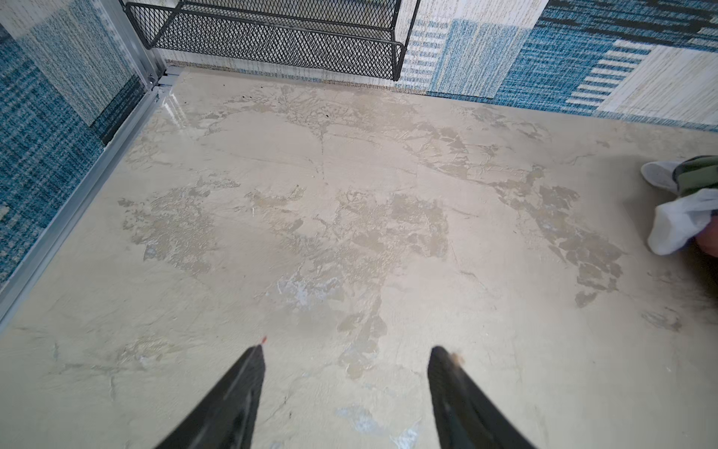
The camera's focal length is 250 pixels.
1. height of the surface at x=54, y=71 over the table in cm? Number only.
5.7
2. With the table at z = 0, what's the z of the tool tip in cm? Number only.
15.6
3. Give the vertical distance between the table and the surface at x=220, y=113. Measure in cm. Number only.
0.0
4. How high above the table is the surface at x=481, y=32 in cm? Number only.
8.8
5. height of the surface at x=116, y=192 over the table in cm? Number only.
0.0
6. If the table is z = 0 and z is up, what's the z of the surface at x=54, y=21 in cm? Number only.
9.2
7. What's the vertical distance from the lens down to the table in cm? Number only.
26.3
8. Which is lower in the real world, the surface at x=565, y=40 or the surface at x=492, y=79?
surface at x=492, y=79
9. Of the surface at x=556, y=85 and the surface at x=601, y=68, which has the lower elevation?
surface at x=556, y=85
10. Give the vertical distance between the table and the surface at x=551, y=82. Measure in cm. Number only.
2.9
